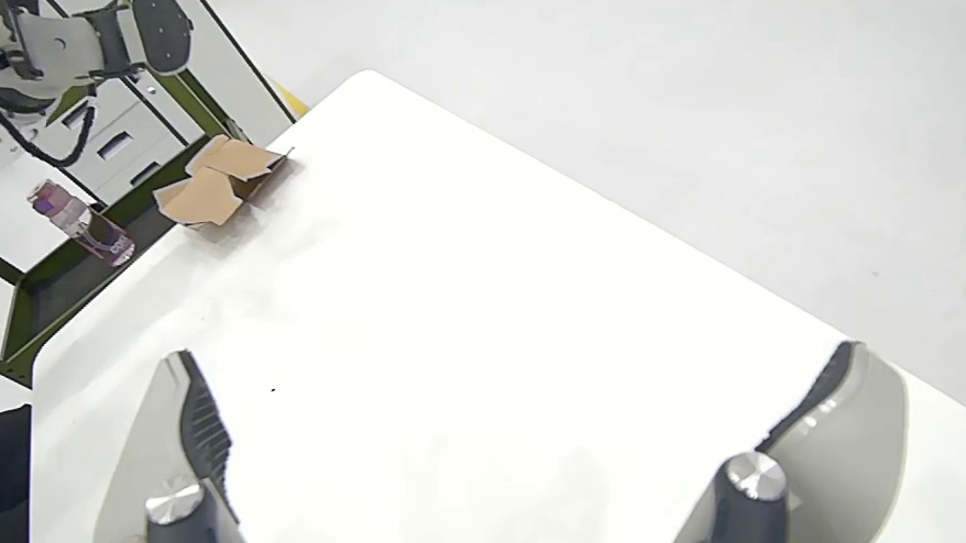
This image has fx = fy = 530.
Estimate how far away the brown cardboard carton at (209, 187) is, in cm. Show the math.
Actual size ≈ 13.1 cm
Opposite edges: (176, 220), (252, 145)
Apparent size = sqrt((252 - 176)^2 + (220 - 145)^2) = 107 px
Depth = focal length * actual size / apparent size = 530 * 13.1 / 107 = 64.9 cm
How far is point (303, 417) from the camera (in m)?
0.415
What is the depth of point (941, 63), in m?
1.111
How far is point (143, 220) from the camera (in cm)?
106.2
